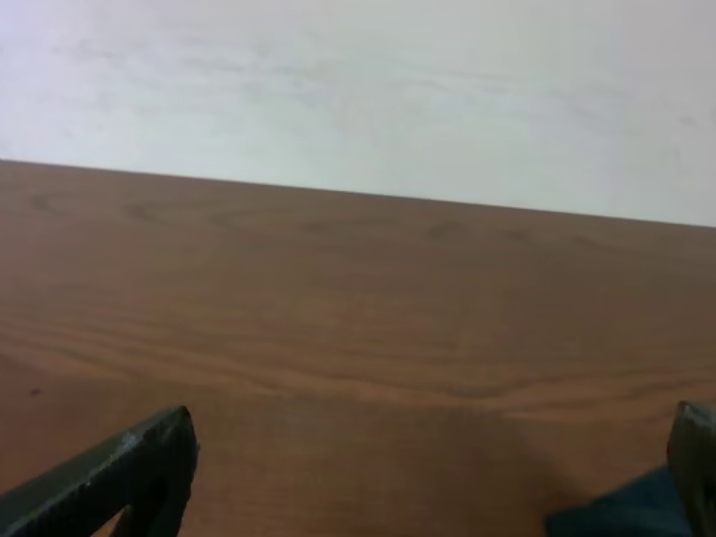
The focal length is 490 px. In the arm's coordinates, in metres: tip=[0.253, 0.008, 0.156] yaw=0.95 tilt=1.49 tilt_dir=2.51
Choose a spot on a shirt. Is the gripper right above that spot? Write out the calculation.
Shirt: pixel (640, 510)
Where the gripper would land: below the picture
Offset right in the picture ≈ 0.124 m
Offset up in the picture ≈ 0.098 m
Picture right, in the arm's axes = (cos(yaw), sin(yaw)) = (cos(0.95), sin(0.95)) = (0.582, 0.813)
Picture up, in the arm's axes = (-sin(yaw), cos(yaw)) = (-0.813, 0.582)
Move = offset right × picture right + offset up × picture up = 0.124 × (0.582, 0.813) + 0.098 × (-0.813, 0.582) = (-0.008, 0.158) m
New position = tip + move = (0.253, 0.008) + (-0.008, 0.158) = (0.245, 0.166) m
Distance to move = √((-0.008)² + 0.158²) = 0.158 m
Lined up (within 0.02 m)? 0.158 ≥ 0.02, so no
